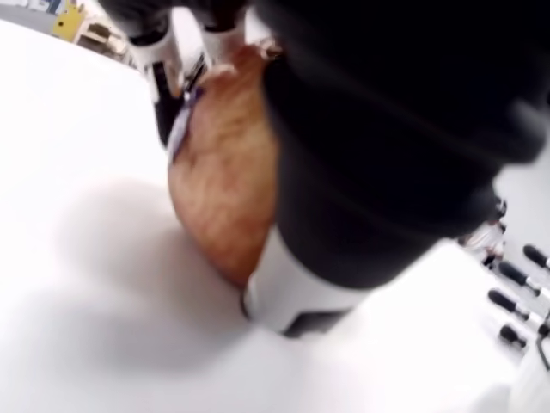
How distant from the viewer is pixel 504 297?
8.63 inches

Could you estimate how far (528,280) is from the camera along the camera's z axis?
215mm
